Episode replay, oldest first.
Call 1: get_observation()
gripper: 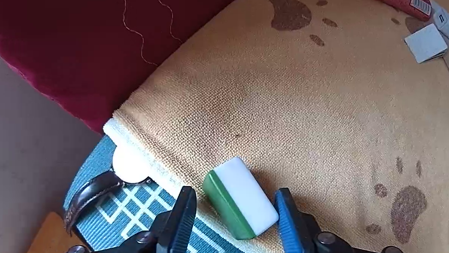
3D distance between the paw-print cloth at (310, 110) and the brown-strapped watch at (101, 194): 6 inches
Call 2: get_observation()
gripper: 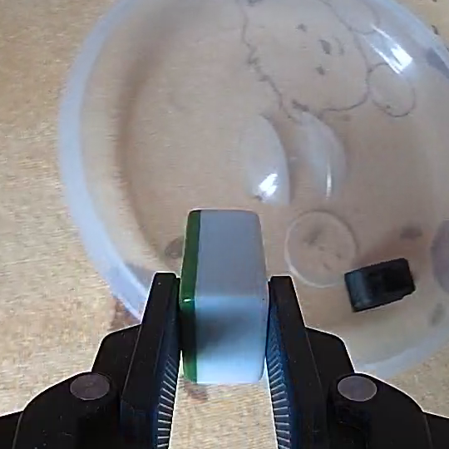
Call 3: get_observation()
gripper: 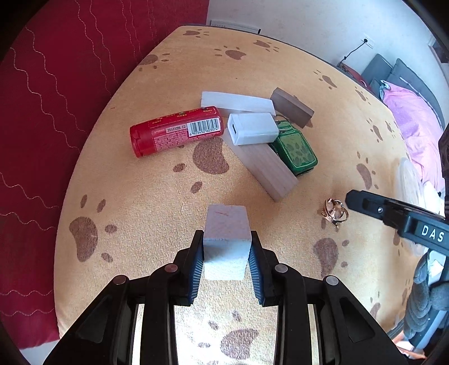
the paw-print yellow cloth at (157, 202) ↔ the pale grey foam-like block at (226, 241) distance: 3 inches
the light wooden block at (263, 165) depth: 6 inches
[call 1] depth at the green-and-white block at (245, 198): 4 inches
